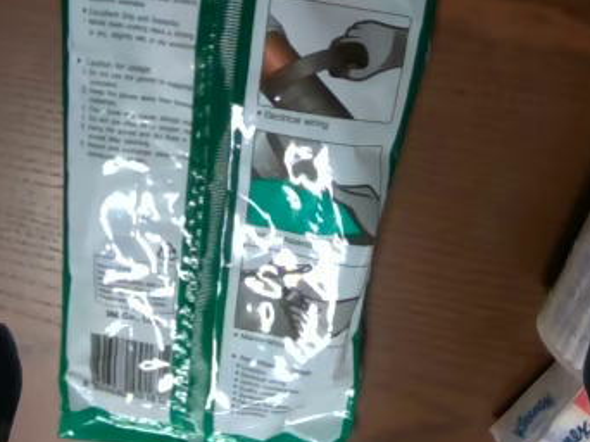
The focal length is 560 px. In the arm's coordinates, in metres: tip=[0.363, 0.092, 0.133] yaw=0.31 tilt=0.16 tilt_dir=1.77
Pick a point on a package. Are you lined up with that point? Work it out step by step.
Package: at (238, 152)
Going straight down, the gripper lands at: (289, 176)
Error right in the picture ≈ -0.018 m
Error up in the picture ≈ 0.008 m
Picture right, in the arm's axes = (cos(yaw), sin(yaw)) = (cos(0.31), sin(0.31)) = (0.952, 0.305)
Picture up, in the arm's axes = (-sin(yaw), cos(yaw)) = (-0.305, 0.952)
Move = error right × picture right + error up × picture up = -0.018 × (0.952, 0.305) + 0.008 × (-0.305, 0.952) = (-0.020, 0.002) m
Target = tip + move = (0.363, 0.092) + (-0.020, 0.002) = (0.343, 0.094) m
Length of the move = √((-0.020)² + 0.002²) = 0.02010 m
Lined up (within 0.02 m)? 0.02010 ≥ 0.02, so no
